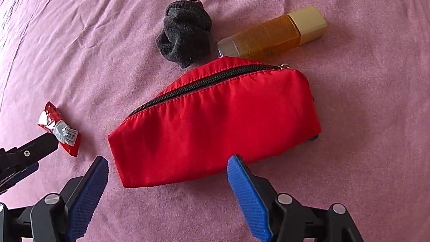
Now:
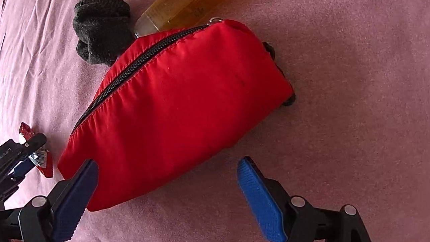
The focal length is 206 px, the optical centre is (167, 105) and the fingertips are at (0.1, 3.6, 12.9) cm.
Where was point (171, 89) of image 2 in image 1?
[244, 105]
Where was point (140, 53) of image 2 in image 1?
[224, 69]
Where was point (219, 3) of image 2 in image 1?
[284, 51]
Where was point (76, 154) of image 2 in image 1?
[136, 132]
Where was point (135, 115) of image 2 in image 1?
[211, 115]
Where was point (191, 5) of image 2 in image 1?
[269, 47]
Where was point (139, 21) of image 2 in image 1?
[223, 41]
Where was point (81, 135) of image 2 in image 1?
[148, 116]
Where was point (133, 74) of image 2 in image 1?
[215, 83]
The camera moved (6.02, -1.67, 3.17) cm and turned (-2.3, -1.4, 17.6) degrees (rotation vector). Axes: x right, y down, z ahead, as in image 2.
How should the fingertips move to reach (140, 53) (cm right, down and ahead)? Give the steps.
Same point in image 1: (224, 69)
Lens distortion: small
With the camera's turn undone = (224, 69) rotated by (2.3, 1.4, -17.6) degrees = (215, 44)
Disparity in x = 215 − 140 = 75 px
Pixels from centre = 215 − 167 = 48 px
Depth = (focal length × move right − pixels from centre × move ahead) ÷ disparity = (206 × 6.02 − 48 × 3.17) ÷ 75 = (1240.12 − 152.16) ÷ 75 = 1087.96 ÷ 75 = 14.5 cm
Right of the camera ≈ -2.0 cm
Down from the camera ≈ -3.8 cm
Offset = (right, down, depth) − fingertips = (-2.0, -3.8, 14.5) − (0.1, 3.6, 12.9) = (-2.1, -7.4, 1.6) cm
Between the fingers? no
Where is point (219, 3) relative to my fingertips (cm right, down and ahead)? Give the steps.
Same point in image 1: (284, 51)
Lens distortion: too large to triangulate
Estimated depth ≈ 14.3 cm
Right of the camera ≈ 4.1 cm
Down from the camera ≈ -8.0 cm
Offset = (right, down, depth) − fingertips = (4.1, -8.0, 14.3) − (0.1, 3.6, 12.9) = (4.0, -11.6, 1.4) cm
Between the fingers? no
